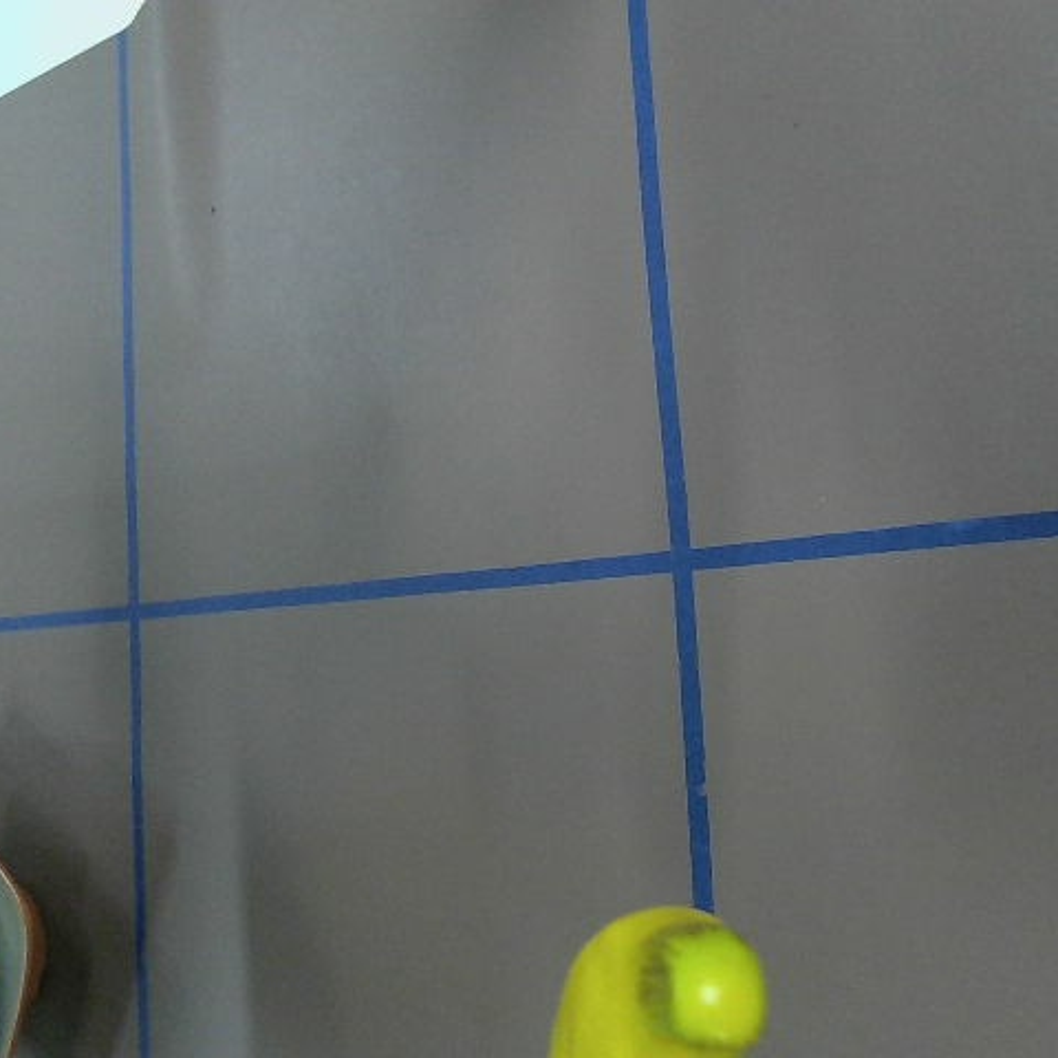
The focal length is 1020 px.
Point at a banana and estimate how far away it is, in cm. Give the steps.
Position in the image: (668, 981)
Edge pixels: (567, 983), (763, 983)
Apparent span = 763 - 567 = 196 px
Actual span ~ 3.0 cm
Distance from the camera = focal length * actual span / apparent span = 1020 * 3.0 / 196 = 15.6 cm
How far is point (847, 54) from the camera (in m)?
0.440
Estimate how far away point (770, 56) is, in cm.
45.8
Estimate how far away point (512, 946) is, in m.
0.507
